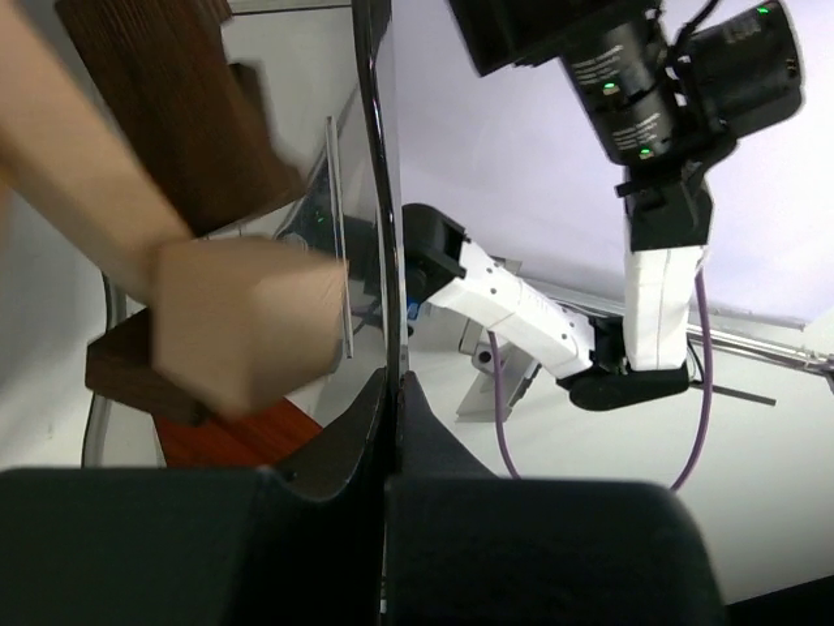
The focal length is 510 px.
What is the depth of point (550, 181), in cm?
75.1
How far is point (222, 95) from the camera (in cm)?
13.3
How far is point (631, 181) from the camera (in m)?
0.38
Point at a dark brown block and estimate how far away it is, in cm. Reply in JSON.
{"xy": [154, 61], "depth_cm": 13.1}
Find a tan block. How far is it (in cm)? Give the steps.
Pixel: (248, 312)
Edges: (238, 414), (255, 239)
Apparent span = √((255 − 238)² + (414 − 239)²) = 176 px
Real span ≈ 4.6 cm
Distance from the camera = focal length × real span / apparent span = 510 × 4.6 / 176 = 13.3 cm
